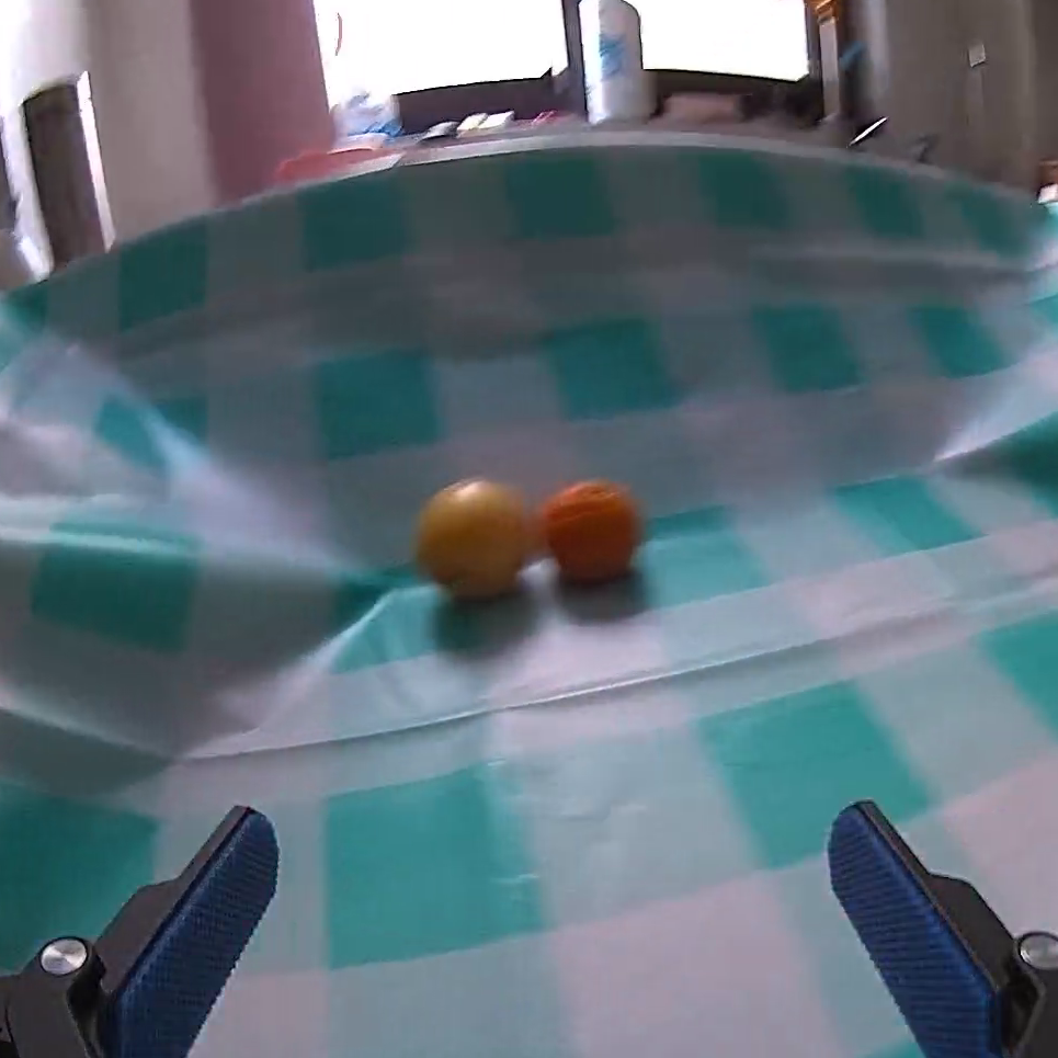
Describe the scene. Two small round objects, one yellow and one orange, sit side by side on a creased green and white checked cloth. Two gripper fingers with blue pads reach in from the bottom corners. Behind the cloth are bright screens or windows, a tall white container and some clutter.
How far apart are the orange fruit located at 592,531 and the yellow fruit located at 474,539 in real space, point to point, in cm? 4.5
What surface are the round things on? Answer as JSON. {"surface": "checked cloth"}
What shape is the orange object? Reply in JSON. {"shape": "round"}
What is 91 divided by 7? 13
What's the minimum gripper opening that fits around the orange fruit located at 592,531, in cm? 3.8
Guess how far the orange fruit located at 592,531 is from the lens. Give it in cm. 25.5
depth from camera for the white bottle located at 614,52
Give it in cm. 70.9
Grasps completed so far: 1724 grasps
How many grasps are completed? 1724 grasps
